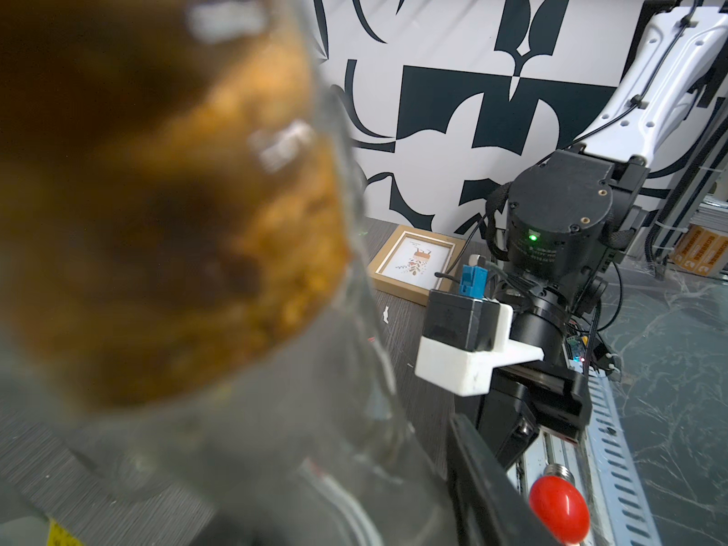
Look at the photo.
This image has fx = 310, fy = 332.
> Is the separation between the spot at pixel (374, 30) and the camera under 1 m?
yep
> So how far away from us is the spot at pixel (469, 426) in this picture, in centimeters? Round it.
9 cm
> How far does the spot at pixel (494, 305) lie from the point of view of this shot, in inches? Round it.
6 in
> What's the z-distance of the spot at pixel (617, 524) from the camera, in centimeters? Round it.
27 cm
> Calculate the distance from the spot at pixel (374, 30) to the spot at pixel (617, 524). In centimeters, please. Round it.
75 cm
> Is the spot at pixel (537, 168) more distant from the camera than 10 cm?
yep
